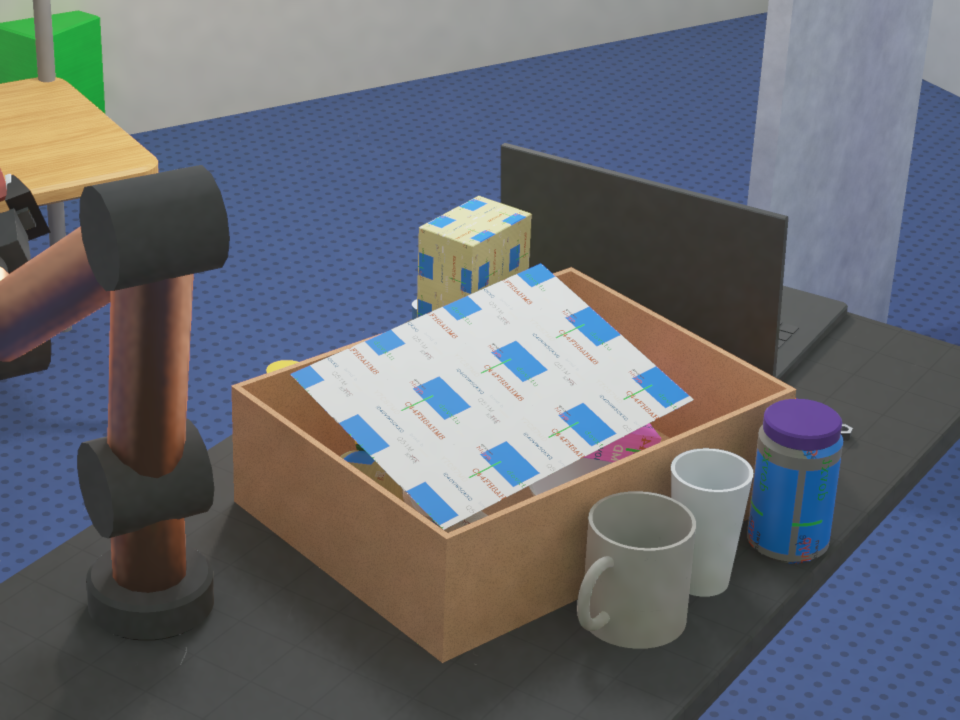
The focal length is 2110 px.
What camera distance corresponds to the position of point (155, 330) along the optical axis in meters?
1.575

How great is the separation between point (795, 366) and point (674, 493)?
0.435 metres

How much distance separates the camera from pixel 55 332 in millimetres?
1673

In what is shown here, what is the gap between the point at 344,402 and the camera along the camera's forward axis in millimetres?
1819

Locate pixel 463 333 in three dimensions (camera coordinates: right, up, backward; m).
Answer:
(-0.015, 0.024, -1.910)

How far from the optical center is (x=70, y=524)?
3129 millimetres

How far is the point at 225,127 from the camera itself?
4470mm

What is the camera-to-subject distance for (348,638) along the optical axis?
5.685ft

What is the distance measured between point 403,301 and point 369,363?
1.941m

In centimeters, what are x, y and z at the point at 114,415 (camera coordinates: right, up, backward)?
(-28.3, -4.3, -163.8)

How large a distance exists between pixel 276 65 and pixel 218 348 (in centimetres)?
110.5

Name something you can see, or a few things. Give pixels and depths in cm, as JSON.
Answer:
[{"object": "mug", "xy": [634, 578], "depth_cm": 170.2}, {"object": "laptop", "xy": [671, 255], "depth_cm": 209.4}]

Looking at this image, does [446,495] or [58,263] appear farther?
[446,495]

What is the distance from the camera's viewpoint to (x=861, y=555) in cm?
313.1

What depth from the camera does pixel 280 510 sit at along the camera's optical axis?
1.845 metres

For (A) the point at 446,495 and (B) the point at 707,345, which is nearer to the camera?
(A) the point at 446,495

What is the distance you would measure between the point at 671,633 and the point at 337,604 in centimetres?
28.0
